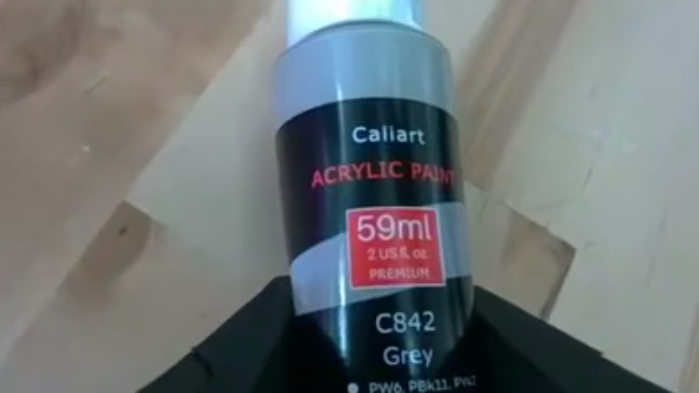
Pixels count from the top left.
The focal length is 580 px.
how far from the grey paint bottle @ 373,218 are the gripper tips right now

1.1 in

